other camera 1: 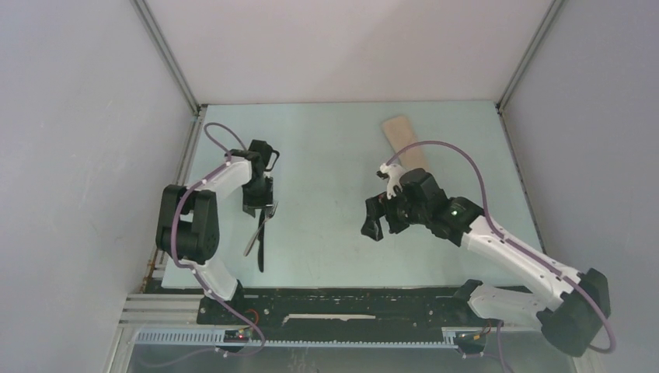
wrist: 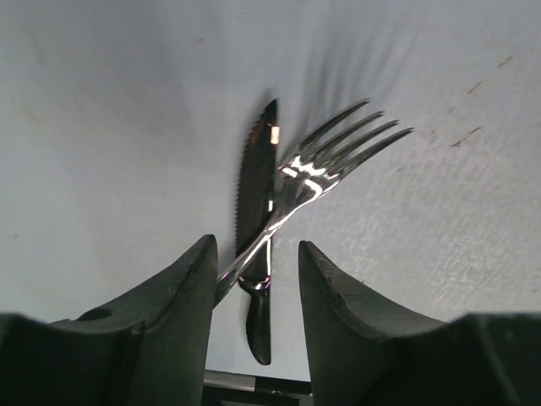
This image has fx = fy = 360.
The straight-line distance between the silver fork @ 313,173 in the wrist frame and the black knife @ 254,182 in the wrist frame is 2.6 cm.
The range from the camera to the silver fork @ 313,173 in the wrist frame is 15.8 cm.
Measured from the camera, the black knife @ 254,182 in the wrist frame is 16.2 cm away.
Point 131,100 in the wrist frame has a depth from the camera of 14.1 cm.
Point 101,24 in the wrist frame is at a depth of 12.2 cm.
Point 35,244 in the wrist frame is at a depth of 20.8 cm.
